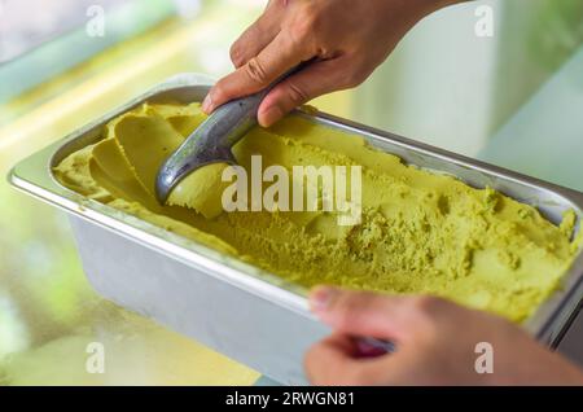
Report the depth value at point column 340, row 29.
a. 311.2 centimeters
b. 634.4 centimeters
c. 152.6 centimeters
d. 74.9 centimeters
d.
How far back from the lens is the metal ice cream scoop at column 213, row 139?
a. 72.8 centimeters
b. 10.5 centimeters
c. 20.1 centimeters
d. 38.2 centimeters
a.
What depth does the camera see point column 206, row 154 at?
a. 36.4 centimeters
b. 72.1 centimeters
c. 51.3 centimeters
b.
